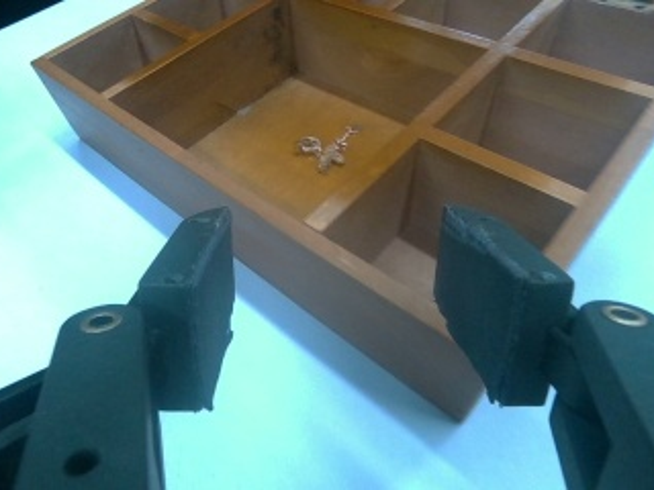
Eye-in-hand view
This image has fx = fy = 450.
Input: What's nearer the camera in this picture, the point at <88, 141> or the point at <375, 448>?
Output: point at <375, 448>
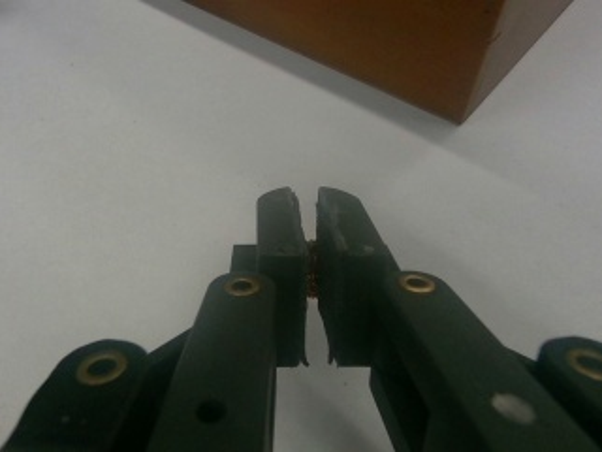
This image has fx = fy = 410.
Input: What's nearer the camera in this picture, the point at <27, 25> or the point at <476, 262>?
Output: point at <476, 262>
